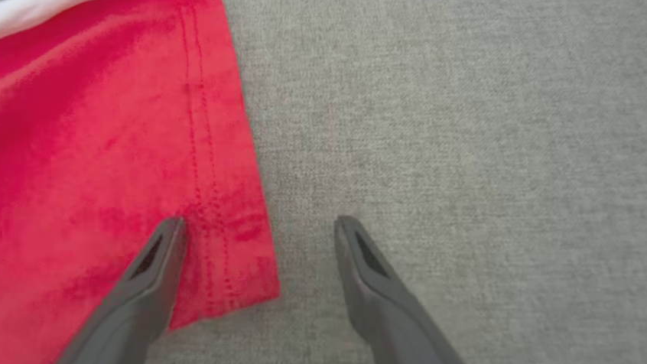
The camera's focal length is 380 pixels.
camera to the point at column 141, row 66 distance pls 124 millimeters.
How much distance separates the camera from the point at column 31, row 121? 112 millimeters.
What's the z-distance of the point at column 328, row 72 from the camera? 126 millimeters.
